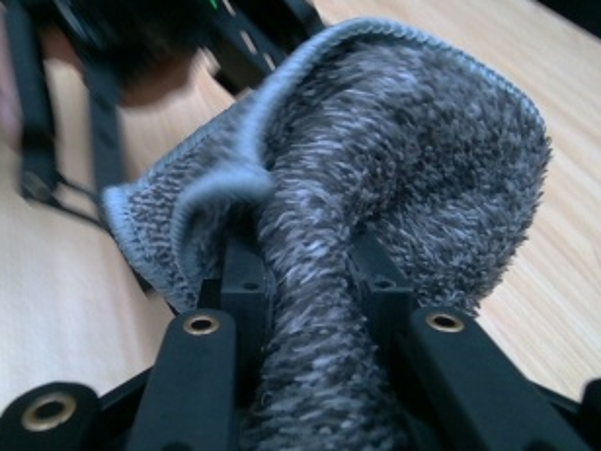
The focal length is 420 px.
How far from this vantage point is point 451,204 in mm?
116

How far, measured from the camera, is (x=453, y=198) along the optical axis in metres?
0.116

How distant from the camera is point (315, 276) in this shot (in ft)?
0.271

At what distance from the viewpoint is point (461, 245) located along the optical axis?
0.116m

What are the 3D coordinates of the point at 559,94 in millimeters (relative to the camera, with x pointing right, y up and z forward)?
(222, 113, 387)

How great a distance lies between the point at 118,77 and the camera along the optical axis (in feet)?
0.408

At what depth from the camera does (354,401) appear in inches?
2.82

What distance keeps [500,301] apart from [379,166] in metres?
0.172

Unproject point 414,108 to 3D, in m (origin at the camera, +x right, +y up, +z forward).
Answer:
(0.026, 0.027, 0.099)

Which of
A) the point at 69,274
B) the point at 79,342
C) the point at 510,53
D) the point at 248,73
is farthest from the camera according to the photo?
the point at 510,53

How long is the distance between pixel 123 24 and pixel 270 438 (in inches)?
4.53

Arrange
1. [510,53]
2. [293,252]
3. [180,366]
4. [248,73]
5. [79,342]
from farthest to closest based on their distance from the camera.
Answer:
[510,53] → [79,342] → [248,73] → [293,252] → [180,366]

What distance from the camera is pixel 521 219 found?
0.124 meters

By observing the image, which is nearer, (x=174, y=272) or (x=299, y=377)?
(x=299, y=377)

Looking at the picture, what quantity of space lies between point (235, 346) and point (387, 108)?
0.206 ft

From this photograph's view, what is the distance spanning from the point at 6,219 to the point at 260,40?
0.574 feet

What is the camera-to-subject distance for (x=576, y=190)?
306 mm

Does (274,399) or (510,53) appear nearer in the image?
(274,399)

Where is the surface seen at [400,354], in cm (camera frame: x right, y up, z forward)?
(1.7, -2.2, 7.4)

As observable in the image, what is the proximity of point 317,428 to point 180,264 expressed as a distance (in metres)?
0.046

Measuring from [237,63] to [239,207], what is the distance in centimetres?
7.8

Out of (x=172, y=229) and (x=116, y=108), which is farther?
(x=116, y=108)

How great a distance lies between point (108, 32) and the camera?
4.59 inches
